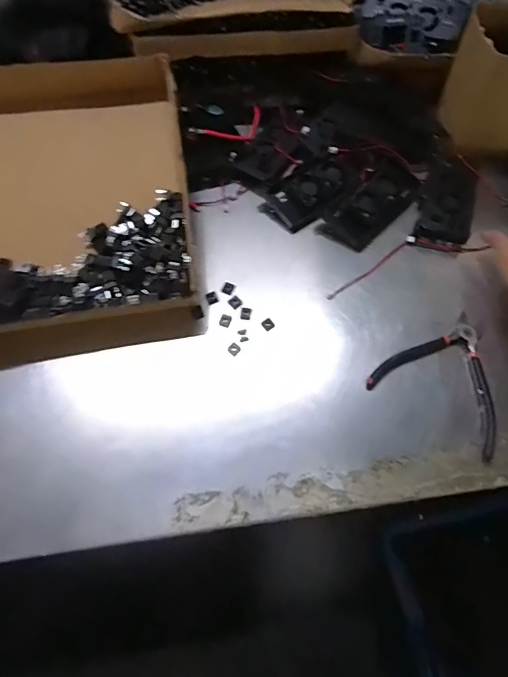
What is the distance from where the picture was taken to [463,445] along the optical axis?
41.3 centimetres

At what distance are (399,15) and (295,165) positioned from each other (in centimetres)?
29.0

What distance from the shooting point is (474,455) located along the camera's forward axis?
1.341ft

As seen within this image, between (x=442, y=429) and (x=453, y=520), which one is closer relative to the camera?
(x=442, y=429)

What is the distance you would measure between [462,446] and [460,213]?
11.13 inches

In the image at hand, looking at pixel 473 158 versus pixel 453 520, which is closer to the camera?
pixel 473 158

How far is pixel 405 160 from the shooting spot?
1.708 feet

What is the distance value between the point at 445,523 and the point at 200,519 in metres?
0.599

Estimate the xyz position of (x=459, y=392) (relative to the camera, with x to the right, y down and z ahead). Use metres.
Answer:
(0.212, 0.053, 0.430)

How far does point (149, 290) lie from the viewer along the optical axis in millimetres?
478

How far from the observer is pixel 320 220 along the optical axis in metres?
0.523

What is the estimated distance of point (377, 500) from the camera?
401mm

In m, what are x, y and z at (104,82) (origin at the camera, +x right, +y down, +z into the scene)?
(-0.190, -0.327, 0.508)

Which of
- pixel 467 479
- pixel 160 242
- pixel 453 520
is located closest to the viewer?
pixel 467 479

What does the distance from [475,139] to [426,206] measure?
0.449ft

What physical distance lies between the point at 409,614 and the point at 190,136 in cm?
82.9

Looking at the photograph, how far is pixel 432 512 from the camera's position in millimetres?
799

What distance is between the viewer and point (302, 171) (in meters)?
0.534

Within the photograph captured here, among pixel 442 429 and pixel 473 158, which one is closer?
pixel 442 429

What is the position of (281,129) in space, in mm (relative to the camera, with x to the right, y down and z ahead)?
(40, -299, 561)

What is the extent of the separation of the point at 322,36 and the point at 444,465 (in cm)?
56.9

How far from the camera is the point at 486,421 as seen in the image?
1.358ft

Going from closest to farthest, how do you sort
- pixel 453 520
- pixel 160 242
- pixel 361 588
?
pixel 160 242 < pixel 361 588 < pixel 453 520
